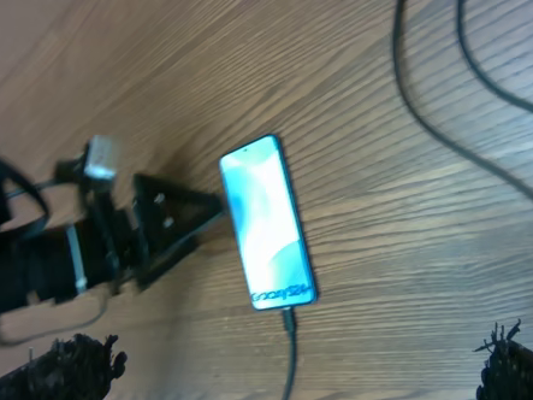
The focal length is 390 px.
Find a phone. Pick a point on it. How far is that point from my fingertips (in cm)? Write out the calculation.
Where the fingertips would meet: pixel (299, 358), depth ≈ 9.5 cm
Phone: pixel (254, 174), depth ≈ 37.5 cm
Forward = object depth - fingertip depth = 37.5 - 9.5 = 28.0 cm
Right of the fingertips ≈ -4.4 cm
Down from the fingertips ≈ -7.4 cm
Straight-line distance = √(forward² + right² + down²) = √(28.0² + (-4.4)² + (-7.4)²) = 29.3 cm
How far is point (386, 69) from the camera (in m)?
0.31
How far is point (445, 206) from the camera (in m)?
0.29
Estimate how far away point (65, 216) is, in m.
0.59
